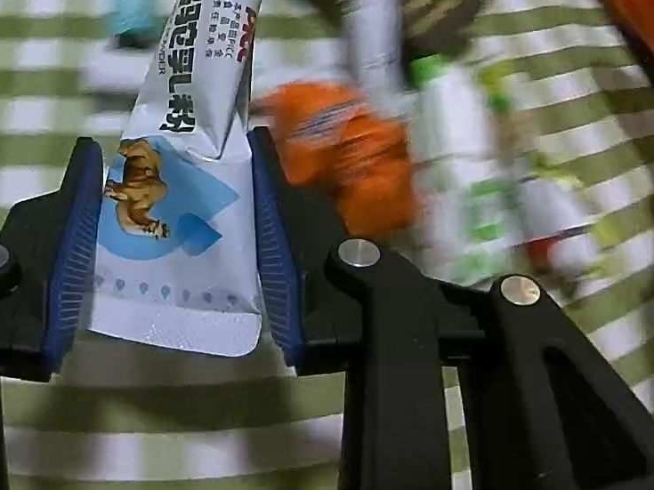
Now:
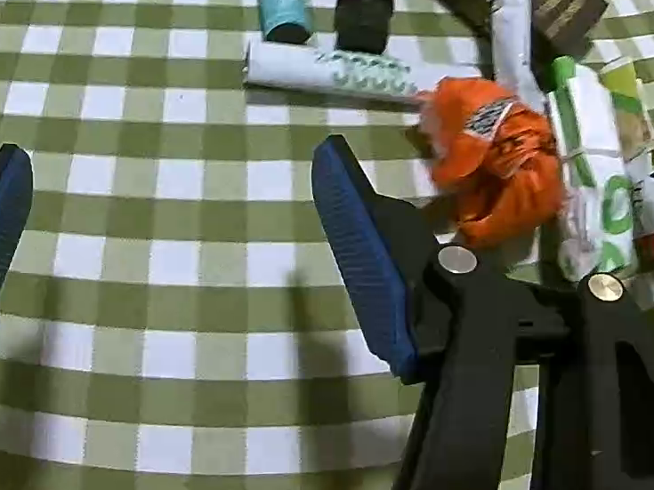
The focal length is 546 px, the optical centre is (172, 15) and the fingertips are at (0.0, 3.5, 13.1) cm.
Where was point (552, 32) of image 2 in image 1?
[417, 31]
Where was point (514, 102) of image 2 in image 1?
[357, 106]
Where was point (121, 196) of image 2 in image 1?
out of view
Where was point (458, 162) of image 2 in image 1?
[292, 168]
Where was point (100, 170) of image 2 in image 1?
out of view
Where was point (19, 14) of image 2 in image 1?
out of view
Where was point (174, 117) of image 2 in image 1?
[19, 126]
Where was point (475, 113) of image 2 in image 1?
[308, 119]
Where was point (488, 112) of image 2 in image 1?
[322, 117]
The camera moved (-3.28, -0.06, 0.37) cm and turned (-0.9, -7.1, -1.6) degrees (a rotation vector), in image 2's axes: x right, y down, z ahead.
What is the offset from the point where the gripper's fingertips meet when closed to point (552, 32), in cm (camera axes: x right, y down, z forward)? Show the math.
Match in image 1: (417, 31)
Lens distortion: too large to triangulate
Depth ≈ 17.8 cm
Right of the camera ≈ 15.0 cm
Down from the camera ≈ 0.7 cm
Offset = (right, down, depth) − fingertips = (15.0, 0.7, 17.8) − (0.0, 3.5, 13.1) = (15.0, -2.8, 4.7) cm
Between the fingers? no
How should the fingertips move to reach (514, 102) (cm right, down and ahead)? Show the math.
Match in image 1: (357, 106)
Lens distortion: too large to triangulate
Depth ≈ 13.9 cm
Right of the camera ≈ 10.3 cm
Down from the camera ≈ 2.6 cm
Offset = (right, down, depth) − fingertips = (10.3, 2.6, 13.9) − (0.0, 3.5, 13.1) = (10.3, -0.9, 0.8) cm
Between the fingers? no
